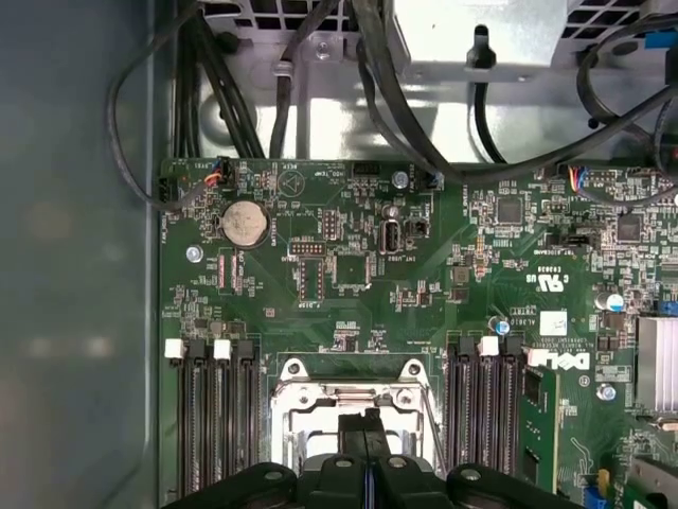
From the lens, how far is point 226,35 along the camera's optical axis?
0.662 ft

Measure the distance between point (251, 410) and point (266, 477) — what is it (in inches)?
3.90

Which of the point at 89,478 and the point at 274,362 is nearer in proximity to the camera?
the point at 89,478

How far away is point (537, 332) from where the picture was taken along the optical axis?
0.649 feet

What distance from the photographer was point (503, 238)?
19.7 cm

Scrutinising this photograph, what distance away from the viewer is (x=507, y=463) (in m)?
0.193

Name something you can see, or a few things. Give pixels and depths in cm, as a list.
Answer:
- green circuit board (350, 265): 19.5 cm

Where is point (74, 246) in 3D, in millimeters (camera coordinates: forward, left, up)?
(132, 83, 4)

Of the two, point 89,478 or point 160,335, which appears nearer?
point 89,478

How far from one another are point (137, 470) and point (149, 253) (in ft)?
0.306

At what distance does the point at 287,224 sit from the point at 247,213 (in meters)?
0.019

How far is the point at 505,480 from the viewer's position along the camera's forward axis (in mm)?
98

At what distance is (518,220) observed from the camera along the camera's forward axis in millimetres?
197

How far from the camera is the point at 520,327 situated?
0.198 m

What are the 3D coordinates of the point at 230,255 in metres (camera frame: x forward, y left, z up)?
(0.194, 0.049, 0.002)

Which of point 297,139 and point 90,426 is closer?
point 90,426

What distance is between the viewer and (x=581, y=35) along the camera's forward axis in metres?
0.199

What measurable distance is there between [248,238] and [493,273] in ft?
0.375
